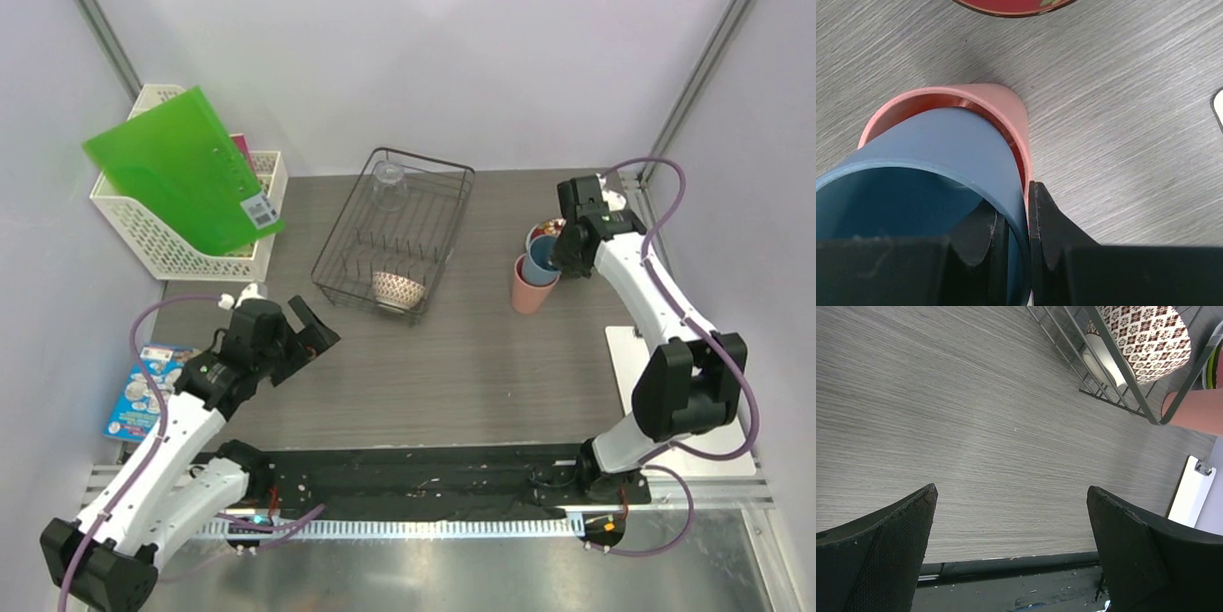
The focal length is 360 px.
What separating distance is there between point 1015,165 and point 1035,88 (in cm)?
14.9

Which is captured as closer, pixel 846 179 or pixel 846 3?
pixel 846 179

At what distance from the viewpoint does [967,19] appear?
27.1 centimetres

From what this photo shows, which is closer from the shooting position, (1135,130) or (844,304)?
(844,304)

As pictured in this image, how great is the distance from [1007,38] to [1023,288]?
20.8 cm

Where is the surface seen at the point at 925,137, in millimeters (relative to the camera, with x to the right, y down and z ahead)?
(-30, -5, 116)

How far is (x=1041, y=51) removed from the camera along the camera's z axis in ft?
0.89

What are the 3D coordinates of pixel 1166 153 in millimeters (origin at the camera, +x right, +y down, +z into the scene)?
(119, 0, 285)

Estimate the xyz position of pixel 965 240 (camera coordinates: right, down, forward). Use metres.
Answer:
(-0.012, 0.020, 0.083)

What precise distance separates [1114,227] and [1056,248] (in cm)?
24.9

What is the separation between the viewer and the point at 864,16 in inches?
10.98

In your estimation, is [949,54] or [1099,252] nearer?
[1099,252]

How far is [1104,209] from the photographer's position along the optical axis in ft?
1.00

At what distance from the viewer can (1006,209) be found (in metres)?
0.10

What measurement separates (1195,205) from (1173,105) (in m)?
0.09

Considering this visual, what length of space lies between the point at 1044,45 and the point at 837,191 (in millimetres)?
195

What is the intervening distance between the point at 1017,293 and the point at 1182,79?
0.727 feet

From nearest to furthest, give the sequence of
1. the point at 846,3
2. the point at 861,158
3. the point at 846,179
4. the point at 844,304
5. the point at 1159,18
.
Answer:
the point at 844,304 < the point at 861,158 < the point at 846,179 < the point at 1159,18 < the point at 846,3

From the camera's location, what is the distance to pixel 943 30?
276 millimetres

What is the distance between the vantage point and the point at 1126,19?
0.26m

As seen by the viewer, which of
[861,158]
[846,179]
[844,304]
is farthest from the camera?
[846,179]

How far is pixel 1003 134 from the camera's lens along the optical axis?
17.3 centimetres

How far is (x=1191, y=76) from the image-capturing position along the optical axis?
26.5 centimetres
